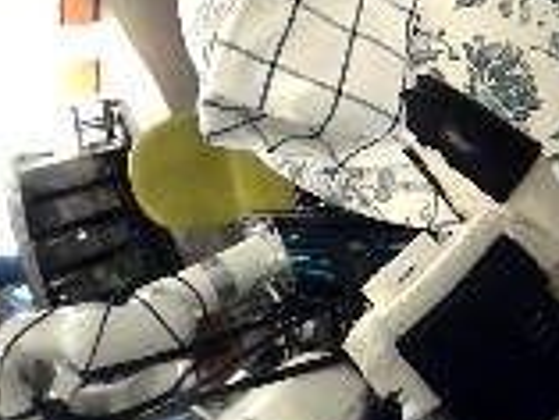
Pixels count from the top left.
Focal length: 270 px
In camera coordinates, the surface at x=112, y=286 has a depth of 309.8 cm.
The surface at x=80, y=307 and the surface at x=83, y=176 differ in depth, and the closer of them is the surface at x=80, y=307.
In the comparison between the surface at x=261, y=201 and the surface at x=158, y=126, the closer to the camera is the surface at x=158, y=126.
